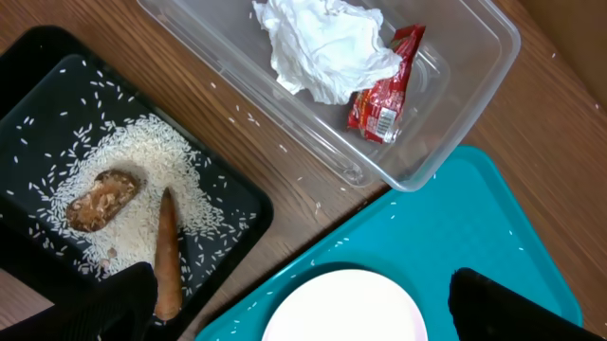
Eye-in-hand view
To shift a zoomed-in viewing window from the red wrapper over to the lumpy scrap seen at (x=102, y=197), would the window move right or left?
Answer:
Left.
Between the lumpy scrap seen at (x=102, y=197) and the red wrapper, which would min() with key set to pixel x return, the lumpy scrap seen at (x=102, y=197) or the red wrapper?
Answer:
The lumpy scrap.
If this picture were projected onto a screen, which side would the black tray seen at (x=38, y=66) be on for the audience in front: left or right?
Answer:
Left.
